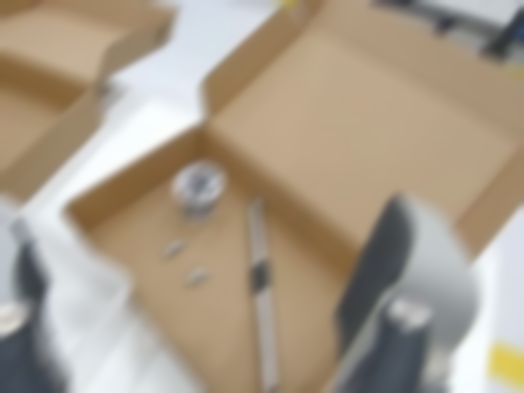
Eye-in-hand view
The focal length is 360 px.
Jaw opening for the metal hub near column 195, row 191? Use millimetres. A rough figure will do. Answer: 53 mm
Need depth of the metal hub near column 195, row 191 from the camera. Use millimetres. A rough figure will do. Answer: 415 mm
